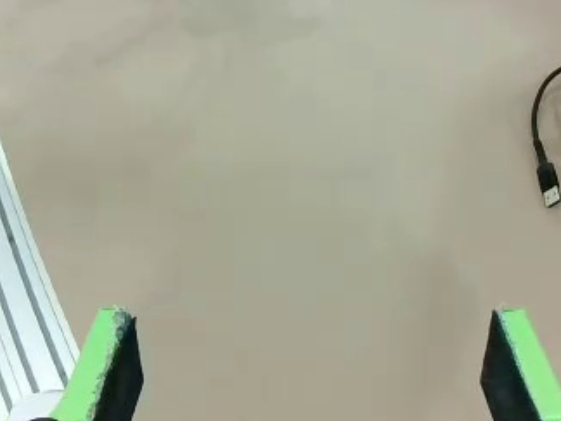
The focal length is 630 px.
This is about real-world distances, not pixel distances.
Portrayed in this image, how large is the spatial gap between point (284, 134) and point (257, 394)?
20.4cm

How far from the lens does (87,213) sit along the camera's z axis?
1.492 ft

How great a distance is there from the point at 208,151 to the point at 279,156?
5.5 centimetres

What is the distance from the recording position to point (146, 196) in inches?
18.11

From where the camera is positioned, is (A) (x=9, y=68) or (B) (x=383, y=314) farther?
(A) (x=9, y=68)

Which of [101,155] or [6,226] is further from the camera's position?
[6,226]

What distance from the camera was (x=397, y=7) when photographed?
1.841 feet

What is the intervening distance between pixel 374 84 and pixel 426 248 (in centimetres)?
15.9

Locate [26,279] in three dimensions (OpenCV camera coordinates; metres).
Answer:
(-0.257, 0.073, 0.600)

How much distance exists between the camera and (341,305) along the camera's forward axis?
0.402 meters

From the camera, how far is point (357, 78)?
0.511 metres

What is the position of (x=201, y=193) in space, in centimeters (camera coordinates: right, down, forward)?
(-5.8, -1.2, 45.8)

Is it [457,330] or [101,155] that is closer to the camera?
[457,330]

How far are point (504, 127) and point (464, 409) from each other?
230mm

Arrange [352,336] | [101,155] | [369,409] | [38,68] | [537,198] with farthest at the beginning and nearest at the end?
[38,68]
[101,155]
[537,198]
[352,336]
[369,409]

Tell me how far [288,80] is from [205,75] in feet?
0.237

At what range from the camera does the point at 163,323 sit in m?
0.403

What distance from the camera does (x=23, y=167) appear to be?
0.484 meters

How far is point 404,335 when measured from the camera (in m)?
0.388

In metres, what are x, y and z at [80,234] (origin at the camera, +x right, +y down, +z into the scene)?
(-0.147, 0.019, 0.445)

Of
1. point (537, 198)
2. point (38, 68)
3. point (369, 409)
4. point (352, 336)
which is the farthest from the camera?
point (38, 68)

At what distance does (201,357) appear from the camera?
0.389 m

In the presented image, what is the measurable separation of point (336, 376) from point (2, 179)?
1.573 ft
